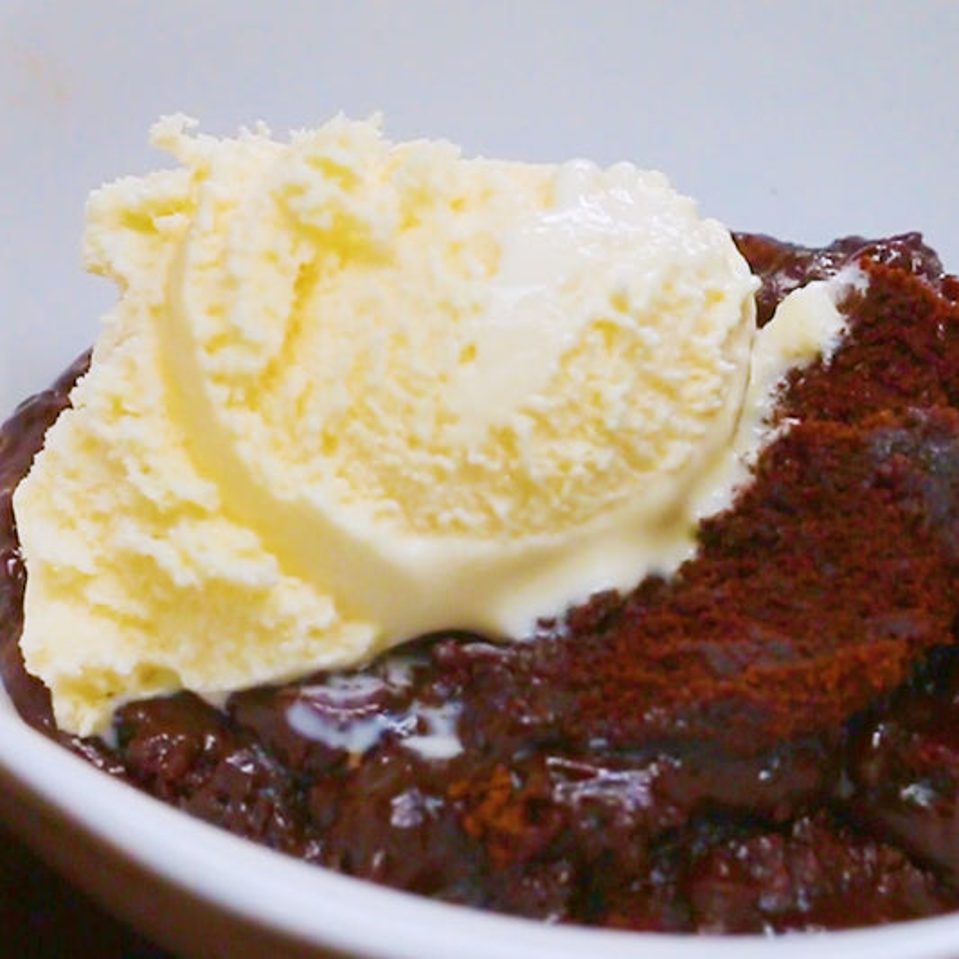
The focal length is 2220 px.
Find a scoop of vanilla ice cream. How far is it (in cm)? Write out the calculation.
Position in the image: (371, 409)
Edges: (26, 538), (743, 268)
Apparent span = sqrt((743 - 26)^2 + (538 - 268)^2) = 766 px
Actual span ≈ 6.8 cm
Distance = focal length * actual span / apparent span = 2220 * 6.8 / 766 = 19.7 cm
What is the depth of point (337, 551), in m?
0.192
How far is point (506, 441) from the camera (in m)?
0.191
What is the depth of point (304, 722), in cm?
18.9
